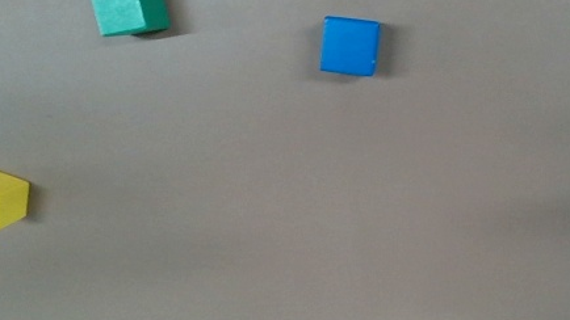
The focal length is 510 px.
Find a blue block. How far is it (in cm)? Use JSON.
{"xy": [351, 38], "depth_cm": 46.7}
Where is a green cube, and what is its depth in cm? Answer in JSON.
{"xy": [129, 3], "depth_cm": 47.5}
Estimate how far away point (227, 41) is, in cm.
52.4
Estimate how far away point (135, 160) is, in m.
0.578
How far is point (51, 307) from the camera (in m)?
0.659
